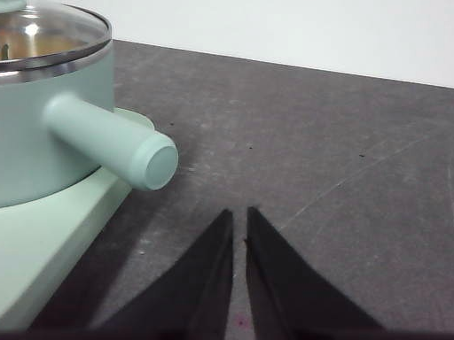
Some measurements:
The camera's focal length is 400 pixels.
### Of two statements, 'the pot handle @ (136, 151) is left of the centre' and 'the pot handle is right of the centre', which is true, the second or the first?
the first

### To stop the lid from being pushed sideways into the pot handle, which side of the lid should a stopper go on, left or right, as the camera sees it?
right

### A caption banner slides in from one edge of the photo. From which edge, top or bottom, must it come to cover the lid before the pot handle?
top

### After a horizontal flip (left swapped with right), which half of the image would the lid be in, right or left?
right

